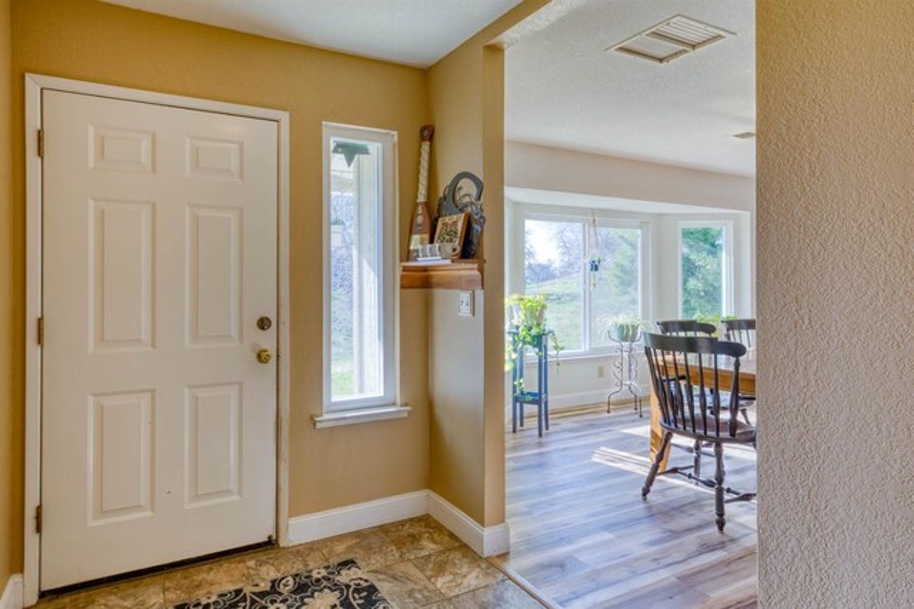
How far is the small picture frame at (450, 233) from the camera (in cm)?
259.5
